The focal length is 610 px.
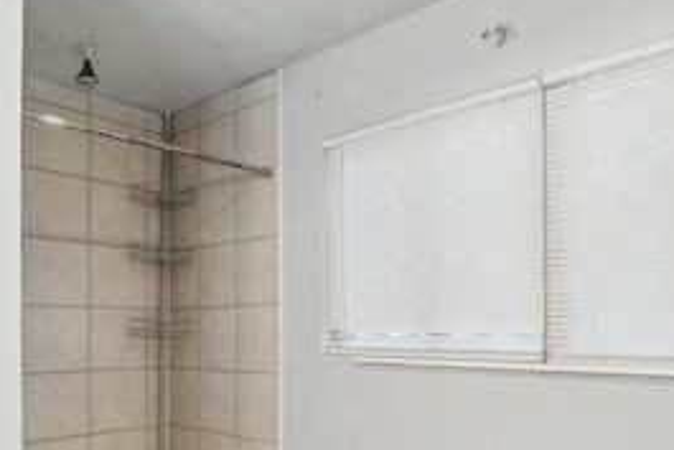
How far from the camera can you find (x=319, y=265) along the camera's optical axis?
2494 millimetres

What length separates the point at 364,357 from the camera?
2265 mm

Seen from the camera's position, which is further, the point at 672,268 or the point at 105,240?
the point at 105,240

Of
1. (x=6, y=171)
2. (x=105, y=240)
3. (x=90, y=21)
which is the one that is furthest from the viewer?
(x=105, y=240)

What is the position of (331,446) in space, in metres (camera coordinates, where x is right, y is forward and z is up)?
(-0.02, 2.34, -0.90)

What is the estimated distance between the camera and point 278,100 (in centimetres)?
277

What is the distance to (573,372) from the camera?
1720 mm

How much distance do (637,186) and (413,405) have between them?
102 cm

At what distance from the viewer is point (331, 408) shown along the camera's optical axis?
2361mm

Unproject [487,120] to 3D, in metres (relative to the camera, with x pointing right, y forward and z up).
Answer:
(0.49, 2.05, 0.32)

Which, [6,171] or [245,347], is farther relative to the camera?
[245,347]

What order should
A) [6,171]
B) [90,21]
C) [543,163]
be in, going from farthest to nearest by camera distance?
[90,21] → [543,163] → [6,171]

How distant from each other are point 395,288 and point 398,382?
35 centimetres

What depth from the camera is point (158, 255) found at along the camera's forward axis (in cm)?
316

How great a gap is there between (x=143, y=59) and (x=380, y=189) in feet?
3.88

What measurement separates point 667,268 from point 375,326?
1030mm

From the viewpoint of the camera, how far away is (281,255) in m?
2.65

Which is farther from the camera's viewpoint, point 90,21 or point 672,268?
point 90,21

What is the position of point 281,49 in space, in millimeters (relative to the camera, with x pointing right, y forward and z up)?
(-225, 2609, 690)

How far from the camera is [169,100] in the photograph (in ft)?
10.4

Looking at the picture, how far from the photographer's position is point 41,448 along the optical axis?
2.62 m

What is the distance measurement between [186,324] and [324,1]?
1.68 meters

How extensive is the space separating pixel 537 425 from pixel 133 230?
2.18 m
